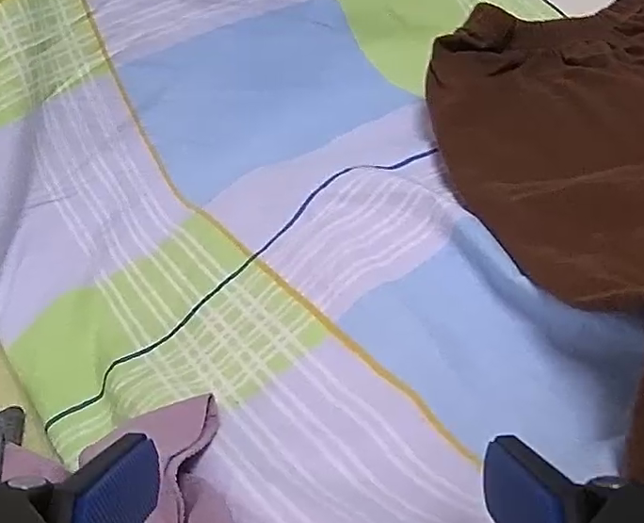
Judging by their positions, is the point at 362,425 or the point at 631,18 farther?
the point at 631,18

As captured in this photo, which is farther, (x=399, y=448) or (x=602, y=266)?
(x=602, y=266)

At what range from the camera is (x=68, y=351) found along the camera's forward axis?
325mm

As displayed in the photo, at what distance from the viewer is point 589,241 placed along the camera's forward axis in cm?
28.5

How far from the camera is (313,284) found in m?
0.301

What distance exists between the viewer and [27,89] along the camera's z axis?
0.432 m

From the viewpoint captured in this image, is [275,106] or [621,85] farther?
[275,106]

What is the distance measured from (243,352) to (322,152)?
0.154 meters

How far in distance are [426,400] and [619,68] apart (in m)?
0.270

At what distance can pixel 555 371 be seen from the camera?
0.788ft

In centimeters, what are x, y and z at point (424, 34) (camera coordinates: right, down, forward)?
(7.9, -17.7, 52.3)

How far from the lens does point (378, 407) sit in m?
0.241

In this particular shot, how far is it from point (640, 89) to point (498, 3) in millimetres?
215

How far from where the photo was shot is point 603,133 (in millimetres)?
348

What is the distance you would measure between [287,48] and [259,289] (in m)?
0.254

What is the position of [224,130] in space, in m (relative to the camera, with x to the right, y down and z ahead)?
(-0.066, -0.089, 0.470)

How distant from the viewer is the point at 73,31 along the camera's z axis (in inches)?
17.58

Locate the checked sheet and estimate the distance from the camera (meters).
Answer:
(286, 66), 0.497 meters
